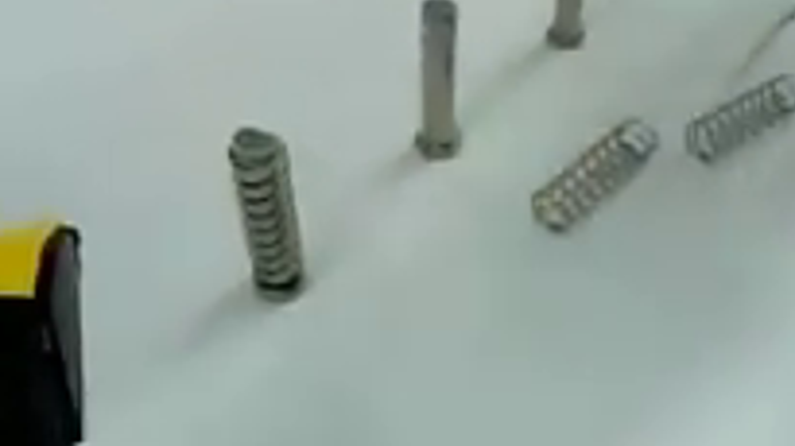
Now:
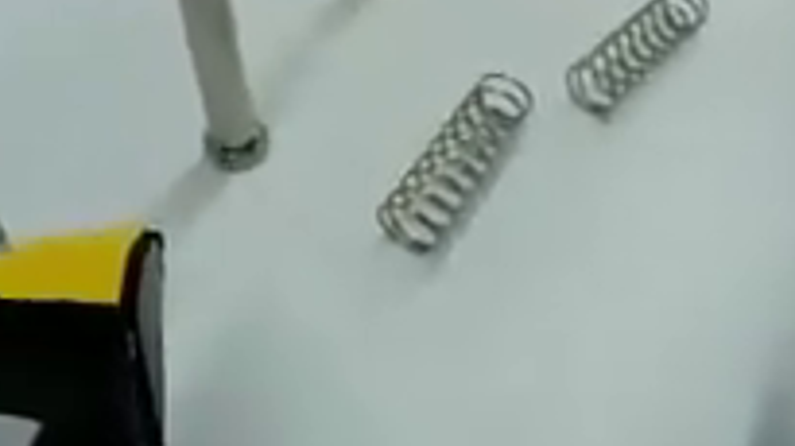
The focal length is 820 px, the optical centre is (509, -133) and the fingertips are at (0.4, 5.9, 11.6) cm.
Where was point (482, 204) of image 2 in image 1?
[610, 215]
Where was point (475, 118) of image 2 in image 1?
[613, 148]
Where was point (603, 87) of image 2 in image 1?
[712, 141]
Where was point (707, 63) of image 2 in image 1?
out of view
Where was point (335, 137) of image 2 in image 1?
[509, 148]
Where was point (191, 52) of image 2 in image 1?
[422, 75]
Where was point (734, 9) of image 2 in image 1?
out of view
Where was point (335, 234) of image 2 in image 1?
[498, 222]
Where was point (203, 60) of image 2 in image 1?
[429, 81]
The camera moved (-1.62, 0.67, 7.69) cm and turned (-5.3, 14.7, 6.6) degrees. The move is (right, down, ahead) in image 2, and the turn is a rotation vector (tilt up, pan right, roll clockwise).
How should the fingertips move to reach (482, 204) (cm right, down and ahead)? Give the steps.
Match in image 1: (610, 215)
Lens distortion: too large to triangulate
Depth ~ 17.9 cm
Right of the camera ~ -0.6 cm
Down from the camera ~ 7.8 cm
From the fingertips = (right, down, depth) - fingertips = (-0.6, 7.8, 17.9) - (0.4, 5.9, 11.6) = (-1.0, 1.9, 6.3) cm
Is that point where the fingertips would close? no
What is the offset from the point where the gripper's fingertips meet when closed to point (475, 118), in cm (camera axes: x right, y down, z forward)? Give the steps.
Match in image 1: (613, 148)
Lens distortion: too large to triangulate
Depth ~ 19.6 cm
Right of the camera ~ -0.9 cm
Down from the camera ~ 6.2 cm
From the fingertips = (right, down, depth) - fingertips = (-0.9, 6.2, 19.6) - (0.4, 5.9, 11.6) = (-1.3, 0.3, 8.0) cm
Is that point where the fingertips would close? no
